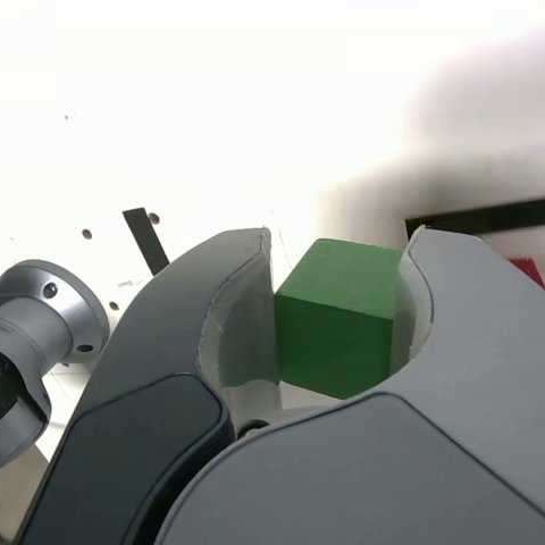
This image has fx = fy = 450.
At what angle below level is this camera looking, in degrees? 55
